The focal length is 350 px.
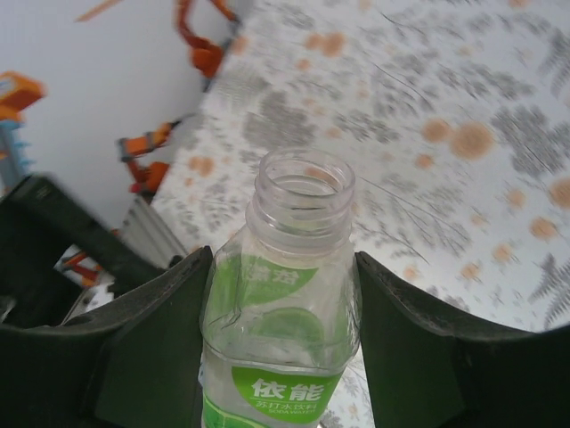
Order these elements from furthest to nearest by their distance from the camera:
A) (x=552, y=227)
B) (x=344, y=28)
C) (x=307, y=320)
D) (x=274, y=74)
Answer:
(x=274, y=74) → (x=344, y=28) → (x=552, y=227) → (x=307, y=320)

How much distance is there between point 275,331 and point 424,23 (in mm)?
469

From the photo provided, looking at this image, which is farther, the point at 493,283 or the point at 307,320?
the point at 493,283

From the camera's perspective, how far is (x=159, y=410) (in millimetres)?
88

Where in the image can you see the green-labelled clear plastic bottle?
(284, 340)

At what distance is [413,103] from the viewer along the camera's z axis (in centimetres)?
43.6

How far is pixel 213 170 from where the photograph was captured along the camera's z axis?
2.122 ft

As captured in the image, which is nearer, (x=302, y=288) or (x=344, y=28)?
(x=302, y=288)

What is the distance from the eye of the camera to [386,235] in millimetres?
428

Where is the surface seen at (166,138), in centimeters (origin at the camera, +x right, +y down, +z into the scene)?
(-26.4, -16.2, 76.4)

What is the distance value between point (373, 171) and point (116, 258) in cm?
32.9

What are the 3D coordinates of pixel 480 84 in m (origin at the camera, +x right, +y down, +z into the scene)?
(0.219, -0.145, 0.393)

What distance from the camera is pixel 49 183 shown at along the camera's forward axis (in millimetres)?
212

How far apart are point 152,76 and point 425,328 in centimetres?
72.9

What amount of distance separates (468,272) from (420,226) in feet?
0.23

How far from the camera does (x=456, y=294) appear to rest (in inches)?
14.61

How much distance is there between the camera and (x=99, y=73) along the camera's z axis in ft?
2.01

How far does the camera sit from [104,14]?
0.57m
